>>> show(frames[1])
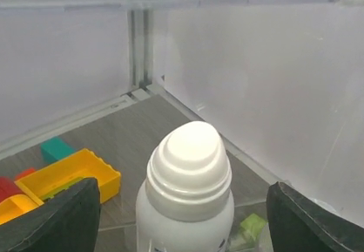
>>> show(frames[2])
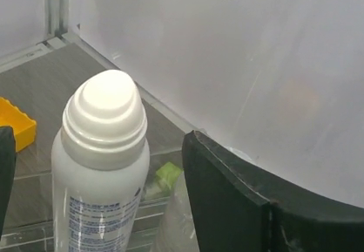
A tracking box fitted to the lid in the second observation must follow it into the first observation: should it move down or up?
down
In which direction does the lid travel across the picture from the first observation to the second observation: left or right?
left
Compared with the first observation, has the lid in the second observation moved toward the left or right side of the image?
left
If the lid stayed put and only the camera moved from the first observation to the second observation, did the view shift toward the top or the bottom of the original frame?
the bottom
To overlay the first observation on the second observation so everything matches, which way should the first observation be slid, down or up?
up
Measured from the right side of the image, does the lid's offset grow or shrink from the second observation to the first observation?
shrink
